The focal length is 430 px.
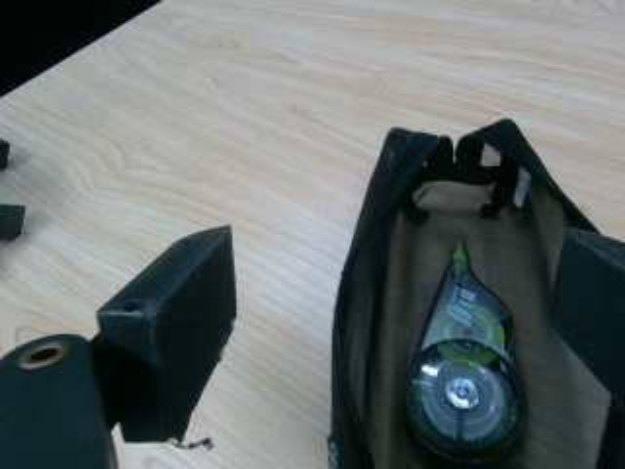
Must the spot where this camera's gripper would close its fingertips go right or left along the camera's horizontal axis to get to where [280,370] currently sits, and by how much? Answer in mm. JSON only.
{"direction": "left", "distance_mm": 34}

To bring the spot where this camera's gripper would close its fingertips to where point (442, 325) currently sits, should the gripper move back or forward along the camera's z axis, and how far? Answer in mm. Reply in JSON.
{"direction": "forward", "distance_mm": 75}

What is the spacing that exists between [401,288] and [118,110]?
0.291m

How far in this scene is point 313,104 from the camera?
32.9cm

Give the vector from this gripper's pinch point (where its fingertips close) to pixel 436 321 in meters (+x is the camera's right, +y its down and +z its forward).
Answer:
(0.037, 0.033, 0.077)

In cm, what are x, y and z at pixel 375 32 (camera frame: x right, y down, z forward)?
(5.8, -18.3, 37.8)

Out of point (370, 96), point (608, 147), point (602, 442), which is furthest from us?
point (370, 96)

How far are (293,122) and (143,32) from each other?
0.247 meters

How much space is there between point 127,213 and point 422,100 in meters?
0.221

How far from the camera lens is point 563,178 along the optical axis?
0.788 feet

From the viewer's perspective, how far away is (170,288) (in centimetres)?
7.3

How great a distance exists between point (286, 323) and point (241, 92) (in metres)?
0.217

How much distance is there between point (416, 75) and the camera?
328 millimetres

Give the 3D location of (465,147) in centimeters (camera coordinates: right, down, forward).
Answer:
(7.7, -4.3, 20.6)

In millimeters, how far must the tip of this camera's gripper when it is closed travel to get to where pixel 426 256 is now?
123

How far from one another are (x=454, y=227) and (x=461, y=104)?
11.4 cm

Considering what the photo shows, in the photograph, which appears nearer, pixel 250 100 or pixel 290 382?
pixel 290 382

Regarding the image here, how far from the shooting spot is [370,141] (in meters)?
0.291

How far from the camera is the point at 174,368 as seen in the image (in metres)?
0.073

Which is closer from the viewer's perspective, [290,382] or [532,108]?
[290,382]

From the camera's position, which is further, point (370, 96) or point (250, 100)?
point (250, 100)

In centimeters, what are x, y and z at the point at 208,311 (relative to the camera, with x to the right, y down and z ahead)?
(-2.0, 1.5, 8.5)

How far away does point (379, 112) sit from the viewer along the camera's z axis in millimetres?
308

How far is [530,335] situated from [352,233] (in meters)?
0.108

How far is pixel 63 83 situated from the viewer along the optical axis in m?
0.419

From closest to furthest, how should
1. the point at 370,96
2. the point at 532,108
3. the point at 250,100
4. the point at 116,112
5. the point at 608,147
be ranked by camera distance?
the point at 608,147
the point at 532,108
the point at 370,96
the point at 250,100
the point at 116,112

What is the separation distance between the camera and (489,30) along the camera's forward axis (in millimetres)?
348
